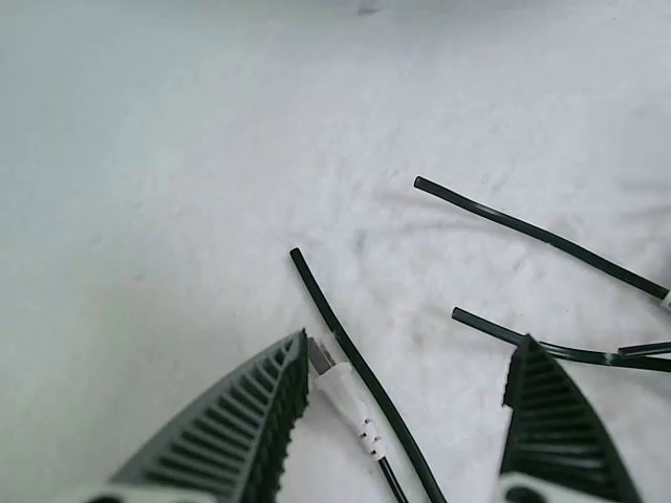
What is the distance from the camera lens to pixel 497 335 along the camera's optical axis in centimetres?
20.3

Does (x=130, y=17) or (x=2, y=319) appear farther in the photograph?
(x=130, y=17)

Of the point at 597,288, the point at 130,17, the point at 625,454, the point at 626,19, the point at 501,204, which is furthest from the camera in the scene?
the point at 130,17

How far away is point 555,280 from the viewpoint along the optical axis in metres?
0.217

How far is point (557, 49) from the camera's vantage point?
29.4 centimetres

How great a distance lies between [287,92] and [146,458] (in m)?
0.255

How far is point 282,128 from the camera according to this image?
0.281 meters

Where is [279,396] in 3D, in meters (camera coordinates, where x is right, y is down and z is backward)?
(-0.012, 0.030, -0.098)

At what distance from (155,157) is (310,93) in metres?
0.101

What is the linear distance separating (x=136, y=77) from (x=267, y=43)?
0.090 metres

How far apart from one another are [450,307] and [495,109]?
0.423ft

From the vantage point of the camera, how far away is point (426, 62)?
299 millimetres

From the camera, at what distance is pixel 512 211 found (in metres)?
0.237

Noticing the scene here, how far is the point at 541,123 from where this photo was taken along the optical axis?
0.265 meters

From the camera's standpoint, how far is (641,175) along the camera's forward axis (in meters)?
0.241

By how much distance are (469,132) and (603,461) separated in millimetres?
214

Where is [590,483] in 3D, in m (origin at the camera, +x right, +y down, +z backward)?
(0.042, 0.038, -0.079)

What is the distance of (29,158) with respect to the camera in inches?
11.26

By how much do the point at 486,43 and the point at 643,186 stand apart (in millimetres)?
133

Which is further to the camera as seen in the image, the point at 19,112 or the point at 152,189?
the point at 19,112

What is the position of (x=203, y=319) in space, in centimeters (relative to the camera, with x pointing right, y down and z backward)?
(-6.2, 3.1, -22.3)

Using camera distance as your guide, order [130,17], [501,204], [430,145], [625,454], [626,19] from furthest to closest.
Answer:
1. [130,17]
2. [626,19]
3. [430,145]
4. [501,204]
5. [625,454]
